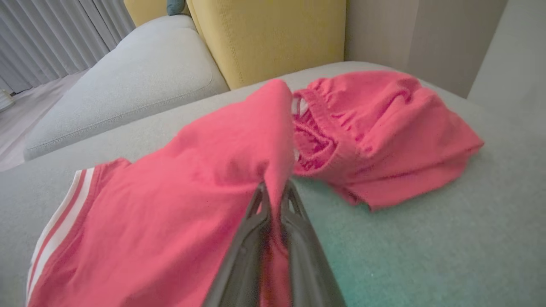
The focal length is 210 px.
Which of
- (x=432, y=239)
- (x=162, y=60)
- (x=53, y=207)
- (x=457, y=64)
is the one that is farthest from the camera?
(x=162, y=60)

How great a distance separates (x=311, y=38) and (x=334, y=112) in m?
0.38

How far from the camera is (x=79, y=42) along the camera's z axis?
267.4cm

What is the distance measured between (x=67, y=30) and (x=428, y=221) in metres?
4.10

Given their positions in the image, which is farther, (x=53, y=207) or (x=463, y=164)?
(x=53, y=207)

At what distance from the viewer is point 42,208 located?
222mm

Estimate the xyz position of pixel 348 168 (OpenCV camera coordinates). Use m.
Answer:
(0.057, -0.002, 0.160)

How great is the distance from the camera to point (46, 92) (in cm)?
236.8

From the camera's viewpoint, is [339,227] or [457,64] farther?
[457,64]

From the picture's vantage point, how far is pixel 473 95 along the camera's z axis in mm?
531

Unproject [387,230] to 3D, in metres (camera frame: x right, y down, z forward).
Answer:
(0.083, 0.044, 0.151)

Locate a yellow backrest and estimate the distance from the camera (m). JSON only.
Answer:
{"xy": [273, 39], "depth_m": 0.456}

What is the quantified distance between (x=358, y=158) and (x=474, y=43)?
546 mm

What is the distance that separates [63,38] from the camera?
2579 millimetres

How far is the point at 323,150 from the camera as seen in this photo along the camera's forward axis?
0.17m

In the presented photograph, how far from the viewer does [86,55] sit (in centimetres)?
278.3

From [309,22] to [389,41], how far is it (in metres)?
0.17

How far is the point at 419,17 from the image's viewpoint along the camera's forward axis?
360mm
